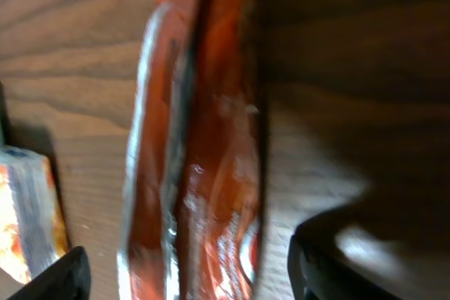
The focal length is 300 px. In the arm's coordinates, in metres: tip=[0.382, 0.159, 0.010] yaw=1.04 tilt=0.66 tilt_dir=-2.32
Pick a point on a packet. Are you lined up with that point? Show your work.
Packet: at (15, 198)
Where the gripper would land if lowered straight down: (181, 268)
Gap right in the picture: about -0.107 m
Gap up in the picture: about -0.006 m (measured in the arm's xy plane; from this camera angle, the point appears above the landing spot)
Picture right, in the arm's axes = (cos(yaw), sin(yaw)) = (cos(1.04), sin(1.04)) = (0.506, 0.862)
Picture up, in the arm's axes = (-sin(yaw), cos(yaw)) = (-0.862, 0.506)
Move = gap right * picture right + gap up * picture up = -0.107 * (0.506, 0.862) + (-0.006) * (-0.862, 0.506) = (-0.049, -0.095) m
Goal = tip + move = (0.382, 0.159) + (-0.049, -0.095) = (0.333, 0.064) m
Distance to move = sqrt((-0.049)^2 + (-0.095)^2) = 0.107 m
Lined up (within 0.02 m)? 0.107 >= 0.02, so no
